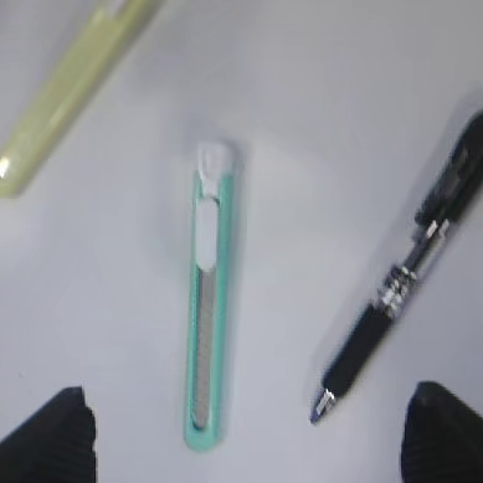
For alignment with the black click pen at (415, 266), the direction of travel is right.
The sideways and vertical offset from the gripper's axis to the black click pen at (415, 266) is 6.9 cm to the right and 2.2 cm down.
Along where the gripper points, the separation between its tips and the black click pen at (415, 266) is 11.4 cm.
